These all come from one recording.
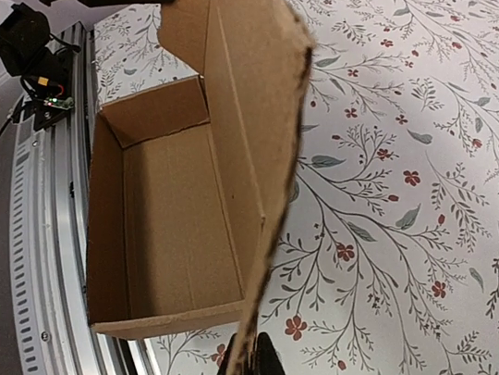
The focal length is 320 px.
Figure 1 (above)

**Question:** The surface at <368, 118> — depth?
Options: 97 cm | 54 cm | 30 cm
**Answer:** 30 cm

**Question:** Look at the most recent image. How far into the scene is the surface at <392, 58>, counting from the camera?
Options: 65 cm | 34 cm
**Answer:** 34 cm

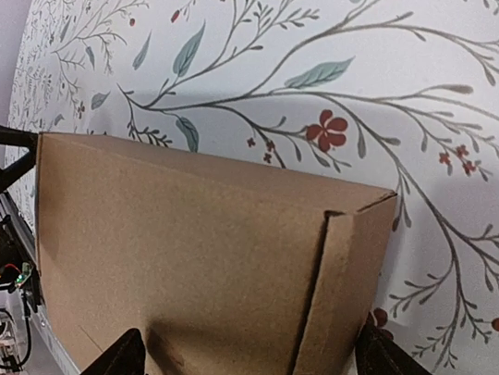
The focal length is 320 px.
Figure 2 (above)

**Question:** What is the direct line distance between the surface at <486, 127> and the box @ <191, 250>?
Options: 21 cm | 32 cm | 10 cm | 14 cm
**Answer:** 10 cm

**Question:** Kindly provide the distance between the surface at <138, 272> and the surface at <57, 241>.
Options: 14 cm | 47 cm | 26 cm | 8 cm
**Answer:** 8 cm

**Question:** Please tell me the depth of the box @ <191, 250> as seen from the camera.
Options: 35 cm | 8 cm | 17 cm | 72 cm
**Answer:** 8 cm

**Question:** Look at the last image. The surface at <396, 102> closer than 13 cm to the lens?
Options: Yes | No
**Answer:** Yes

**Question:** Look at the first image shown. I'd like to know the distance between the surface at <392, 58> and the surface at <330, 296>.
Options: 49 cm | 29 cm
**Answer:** 29 cm

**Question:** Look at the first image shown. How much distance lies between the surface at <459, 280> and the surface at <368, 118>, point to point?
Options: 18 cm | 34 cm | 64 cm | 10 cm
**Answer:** 18 cm

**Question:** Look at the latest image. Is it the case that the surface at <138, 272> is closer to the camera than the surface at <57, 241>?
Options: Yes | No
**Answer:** Yes

